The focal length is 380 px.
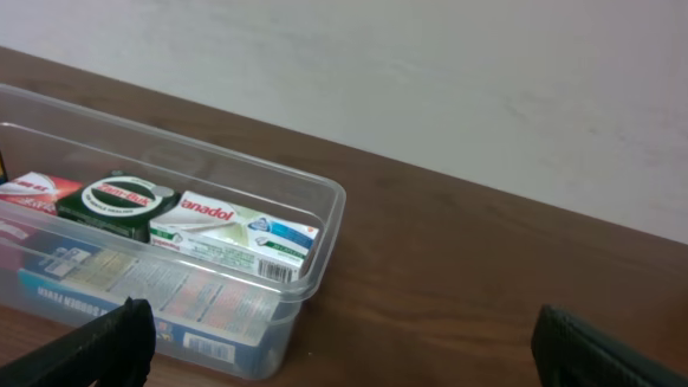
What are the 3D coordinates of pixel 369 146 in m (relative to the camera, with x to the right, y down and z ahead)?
(0.041, -0.077, 0.623)

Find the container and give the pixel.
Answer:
(324, 234)

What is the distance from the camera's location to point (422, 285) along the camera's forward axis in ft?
1.241

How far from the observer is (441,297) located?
371 mm

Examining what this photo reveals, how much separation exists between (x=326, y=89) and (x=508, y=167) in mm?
309

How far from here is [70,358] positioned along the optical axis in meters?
0.067

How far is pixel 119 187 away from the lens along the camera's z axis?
11.92 inches

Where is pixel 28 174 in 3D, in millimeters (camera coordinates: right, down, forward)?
(-267, -16, 322)

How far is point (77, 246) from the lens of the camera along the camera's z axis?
27.4cm

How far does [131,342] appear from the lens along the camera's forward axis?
0.086m

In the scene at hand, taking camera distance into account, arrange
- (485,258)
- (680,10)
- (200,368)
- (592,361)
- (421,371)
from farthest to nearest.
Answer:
1. (680,10)
2. (485,258)
3. (421,371)
4. (200,368)
5. (592,361)

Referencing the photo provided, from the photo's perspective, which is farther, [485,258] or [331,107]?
[331,107]

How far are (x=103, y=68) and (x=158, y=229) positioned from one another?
1.633 feet

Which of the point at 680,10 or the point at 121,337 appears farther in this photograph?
the point at 680,10

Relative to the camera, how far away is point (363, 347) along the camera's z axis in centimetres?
30.0

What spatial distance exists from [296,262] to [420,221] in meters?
0.240

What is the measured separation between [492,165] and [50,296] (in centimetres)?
56.7

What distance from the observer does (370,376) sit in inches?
11.04
